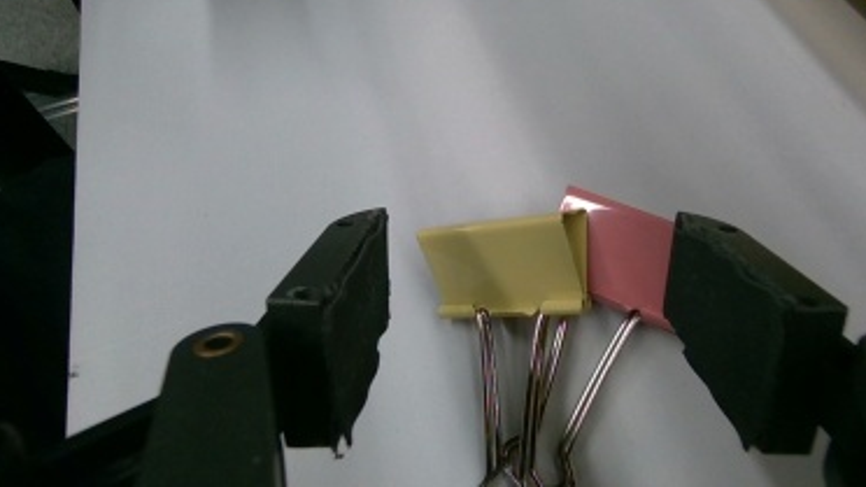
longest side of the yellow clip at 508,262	0.040 metres.
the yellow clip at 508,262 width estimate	0.025 metres.
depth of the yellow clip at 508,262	0.129 metres.
